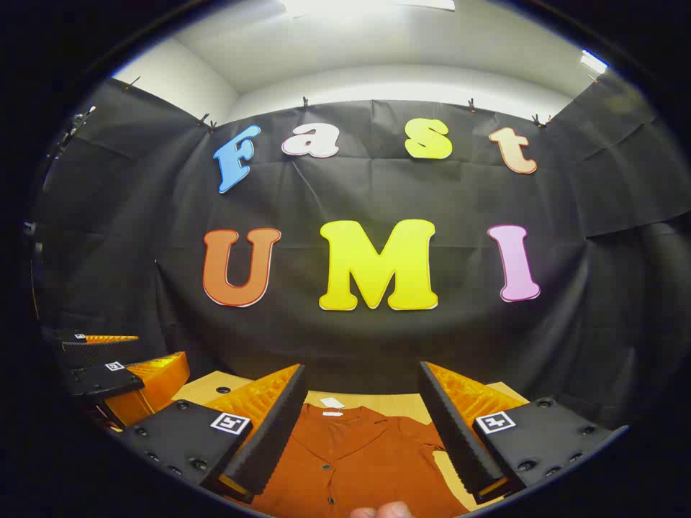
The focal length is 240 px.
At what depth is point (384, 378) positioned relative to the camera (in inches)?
21.35

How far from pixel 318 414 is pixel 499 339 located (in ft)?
1.683

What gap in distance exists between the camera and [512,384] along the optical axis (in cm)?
47.8

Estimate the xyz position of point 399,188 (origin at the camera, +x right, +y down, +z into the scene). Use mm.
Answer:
(131, -200, 533)

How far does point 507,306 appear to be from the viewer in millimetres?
488

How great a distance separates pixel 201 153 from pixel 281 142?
0.960 feet

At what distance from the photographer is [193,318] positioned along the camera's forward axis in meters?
0.581

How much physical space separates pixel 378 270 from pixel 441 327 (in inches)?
9.08

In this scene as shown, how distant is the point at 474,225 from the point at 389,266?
249 millimetres

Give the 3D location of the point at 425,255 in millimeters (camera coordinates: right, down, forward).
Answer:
(188, -11, 522)

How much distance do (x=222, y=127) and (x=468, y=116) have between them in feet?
2.685

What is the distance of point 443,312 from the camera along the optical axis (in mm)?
516

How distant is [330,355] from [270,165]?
614 mm

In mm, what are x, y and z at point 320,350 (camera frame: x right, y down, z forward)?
(-69, 271, 563)

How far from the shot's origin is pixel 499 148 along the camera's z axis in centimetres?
49.4

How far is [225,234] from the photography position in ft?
1.916

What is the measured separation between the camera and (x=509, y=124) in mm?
485

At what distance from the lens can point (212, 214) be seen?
23.07 inches
